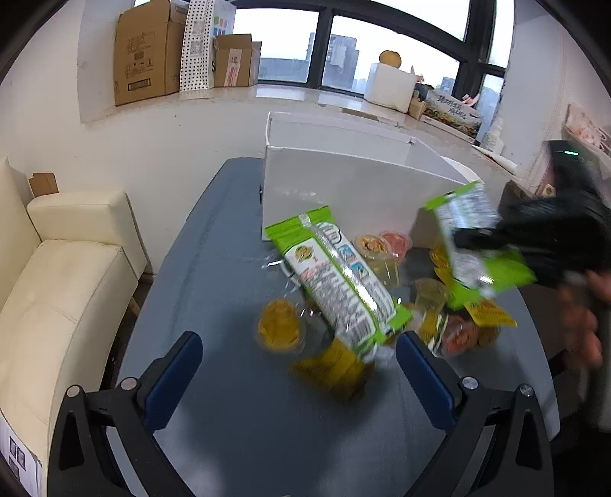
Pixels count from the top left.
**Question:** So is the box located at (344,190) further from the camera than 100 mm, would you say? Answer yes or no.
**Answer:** yes

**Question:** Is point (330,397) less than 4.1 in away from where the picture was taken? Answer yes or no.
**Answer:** no

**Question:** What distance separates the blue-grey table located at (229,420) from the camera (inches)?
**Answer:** 5.7 in

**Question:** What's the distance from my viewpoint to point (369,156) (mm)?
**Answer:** 405 mm

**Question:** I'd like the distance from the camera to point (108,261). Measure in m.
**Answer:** 0.530 m

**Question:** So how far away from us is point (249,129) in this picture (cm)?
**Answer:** 46.9 cm

